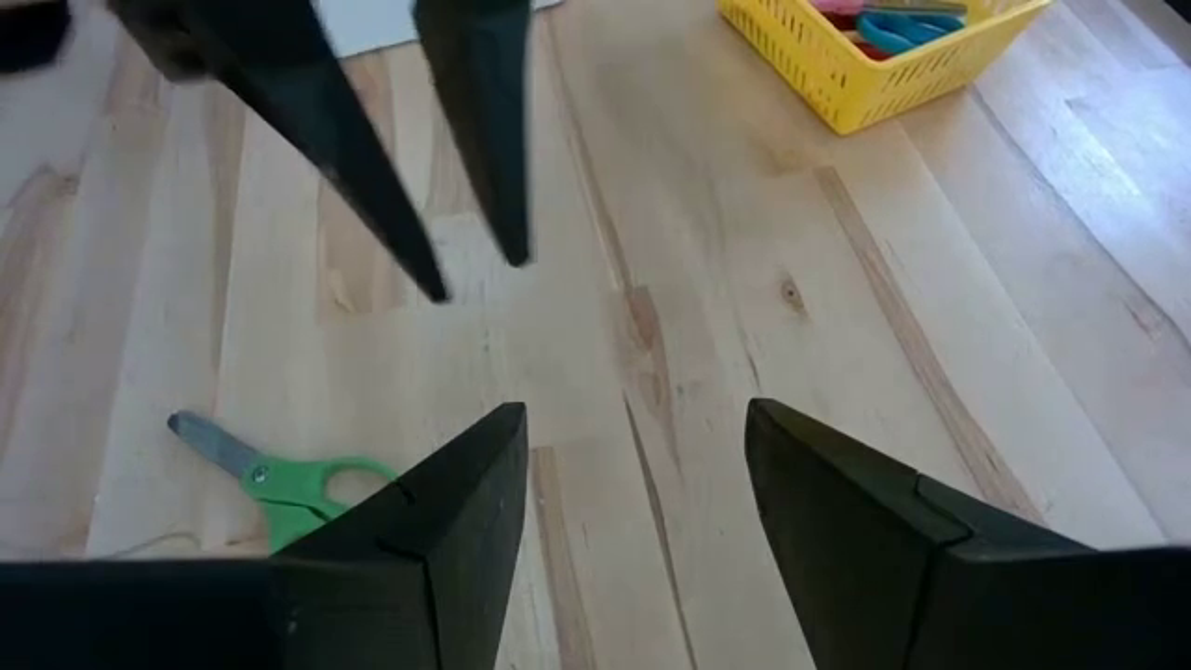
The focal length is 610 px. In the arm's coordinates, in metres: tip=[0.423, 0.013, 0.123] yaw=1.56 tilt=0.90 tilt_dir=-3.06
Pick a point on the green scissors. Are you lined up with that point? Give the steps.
Green scissors: at (283, 482)
Spot straight below the gripper: (663, 562)
Offset right in the picture ≈ -0.147 m
Offset up in the picture ≈ 0.029 m
Picture right, in the arm's axes = (cos(yaw), sin(yaw)) = (cos(1.56), sin(1.56)) = (0.011, 1.000)
Picture up, in the arm's axes = (-sin(yaw), cos(yaw)) = (-1.000, 0.011)
Move = offset right × picture right + offset up × picture up = -0.147 × (0.011, 1.000) + 0.029 × (-1.000, 0.011) = (-0.031, -0.147) m
New position = tip + move = (0.423, 0.013) + (-0.031, -0.147) = (0.392, -0.134) m
Distance to move = √((-0.031)² + (-0.147)²) = 0.150 m
Lined up (within 0.02 m)? 0.150 ≥ 0.02, so no
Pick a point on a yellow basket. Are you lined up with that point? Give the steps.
Yellow basket: at (858, 90)
Spot straight below the gripper: (663, 562)
Offset right in the picture ≈ 0.104 m
Offset up in the picture ≈ 0.203 m
Picture right, in the arm's axes = (cos(yaw), sin(yaw)) = (cos(1.56), sin(1.56)) = (0.011, 1.000)
Picture up, in the arm's axes = (-sin(yaw), cos(yaw)) = (-1.000, 0.011)
Move = offset right × picture right + offset up × picture up = 0.104 × (0.011, 1.000) + 0.203 × (-1.000, 0.011) = (-0.202, 0.106) m
New position = tip + move = (0.423, 0.013) + (-0.202, 0.106) = (0.221, 0.119) m
Distance to move = √((-0.202)² + 0.106²) = 0.228 m
Lined up (within 0.02 m)? 0.228 ≥ 0.02, so no
